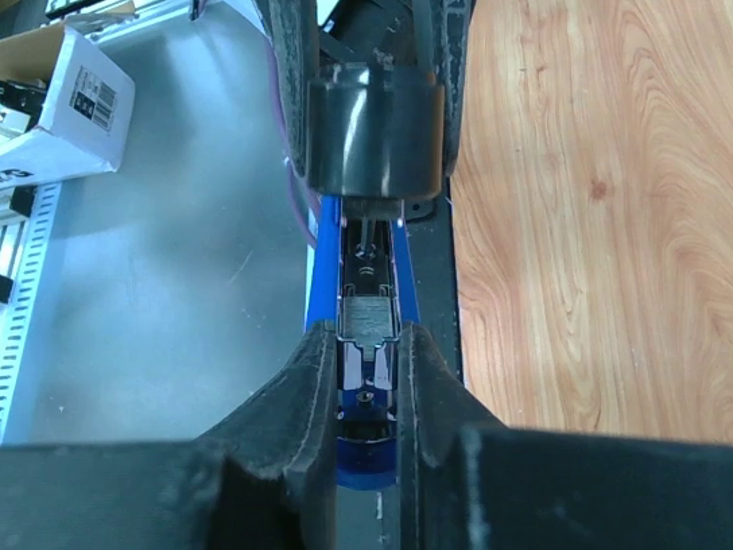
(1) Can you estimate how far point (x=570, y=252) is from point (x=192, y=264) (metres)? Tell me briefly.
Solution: It's about 0.352 m.
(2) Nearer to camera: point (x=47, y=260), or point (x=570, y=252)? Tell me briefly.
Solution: Closer: point (x=570, y=252)
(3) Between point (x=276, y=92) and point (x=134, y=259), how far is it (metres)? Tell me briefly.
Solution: Somewhere around 0.231 m.
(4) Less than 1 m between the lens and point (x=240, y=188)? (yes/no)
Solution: yes
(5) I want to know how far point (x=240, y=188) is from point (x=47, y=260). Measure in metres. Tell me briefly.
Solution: Around 0.256 m.
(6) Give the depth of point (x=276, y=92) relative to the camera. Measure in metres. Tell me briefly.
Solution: The depth is 0.609 m.
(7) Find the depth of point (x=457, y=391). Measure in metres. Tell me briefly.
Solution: I'd estimate 0.095 m.
